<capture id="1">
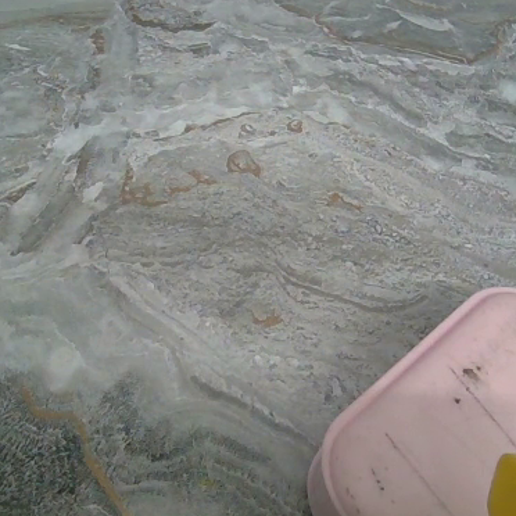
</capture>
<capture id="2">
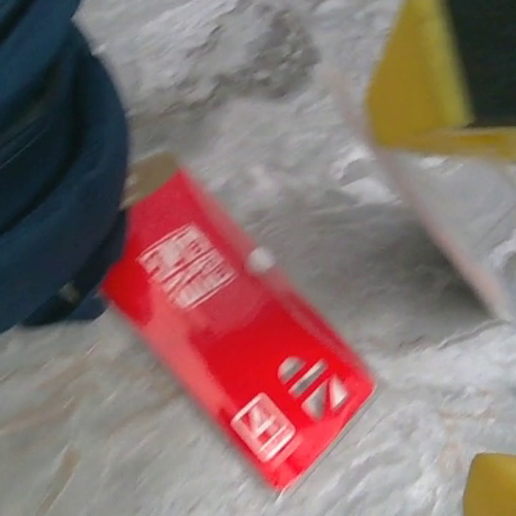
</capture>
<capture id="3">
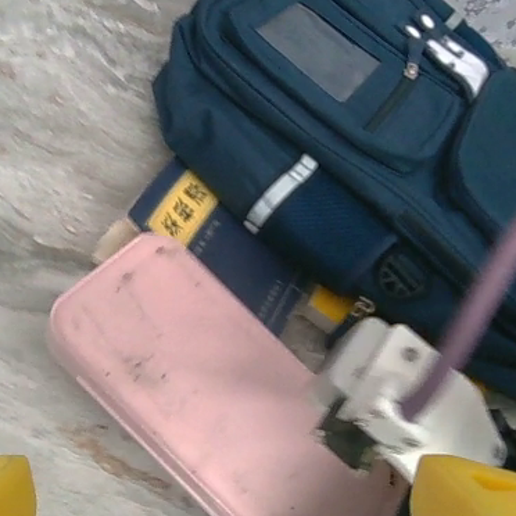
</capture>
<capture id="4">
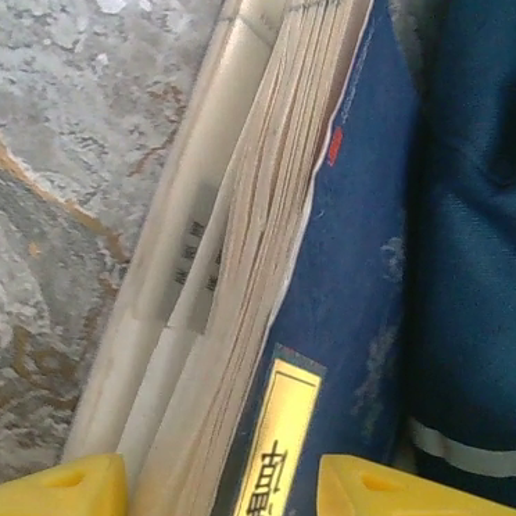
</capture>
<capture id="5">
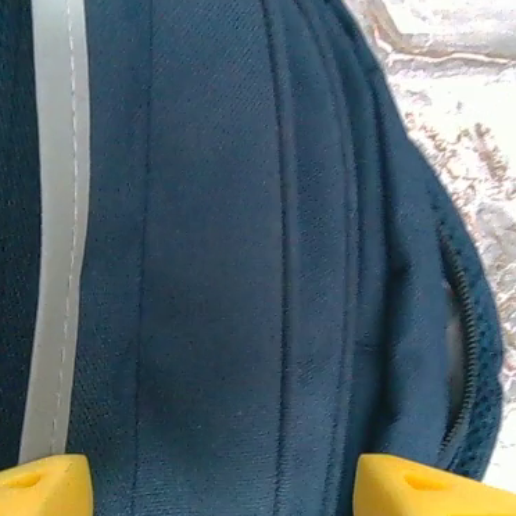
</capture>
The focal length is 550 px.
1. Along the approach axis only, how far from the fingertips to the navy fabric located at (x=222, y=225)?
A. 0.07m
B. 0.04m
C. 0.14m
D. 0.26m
B
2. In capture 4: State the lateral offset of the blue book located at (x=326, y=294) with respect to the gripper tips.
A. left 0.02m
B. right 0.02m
B
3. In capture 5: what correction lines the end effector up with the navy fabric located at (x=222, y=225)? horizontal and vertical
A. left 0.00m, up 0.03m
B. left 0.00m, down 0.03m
A
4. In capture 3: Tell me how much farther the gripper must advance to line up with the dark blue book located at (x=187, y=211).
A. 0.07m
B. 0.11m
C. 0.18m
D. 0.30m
D
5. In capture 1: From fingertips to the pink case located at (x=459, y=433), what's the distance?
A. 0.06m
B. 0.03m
A
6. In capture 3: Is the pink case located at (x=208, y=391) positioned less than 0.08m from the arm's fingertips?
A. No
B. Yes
A
